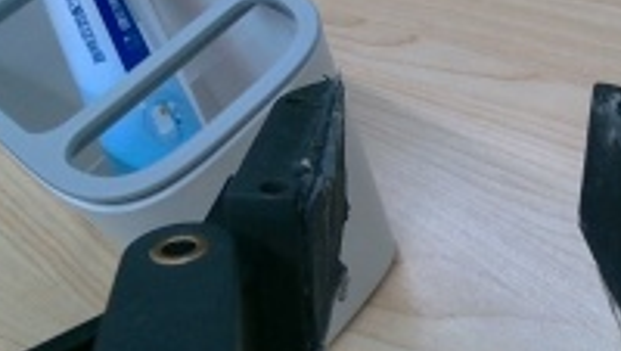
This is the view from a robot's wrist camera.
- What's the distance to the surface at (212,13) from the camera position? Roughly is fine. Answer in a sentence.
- The depth is 0.18m.
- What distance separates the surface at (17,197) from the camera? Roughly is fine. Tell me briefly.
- 0.34m from the camera.
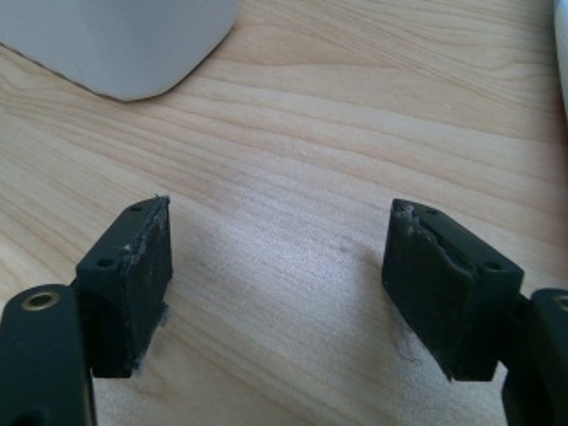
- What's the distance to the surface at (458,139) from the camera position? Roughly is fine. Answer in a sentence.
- The depth is 0.13m.
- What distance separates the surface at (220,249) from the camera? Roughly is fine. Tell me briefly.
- 0.11m from the camera.
